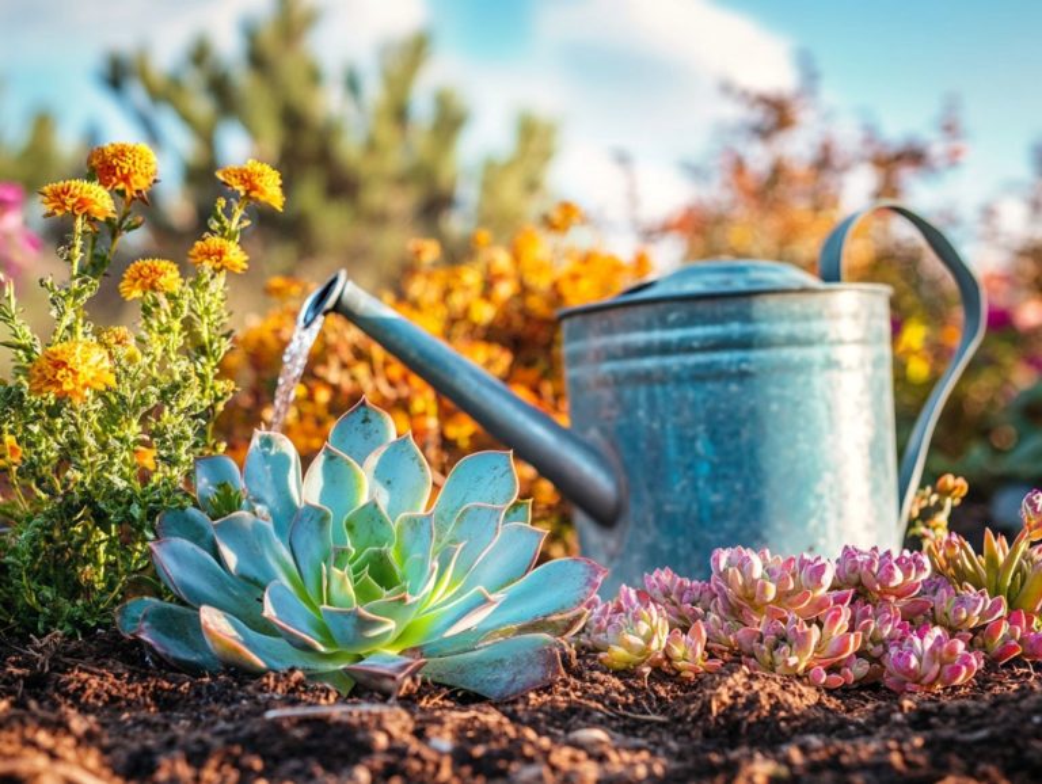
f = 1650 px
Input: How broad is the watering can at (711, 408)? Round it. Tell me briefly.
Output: About 0.17 m, judging by the image.
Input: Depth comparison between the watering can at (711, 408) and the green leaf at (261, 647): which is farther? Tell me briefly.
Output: Farther: the watering can
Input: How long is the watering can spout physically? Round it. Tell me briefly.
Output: around 0.19 m
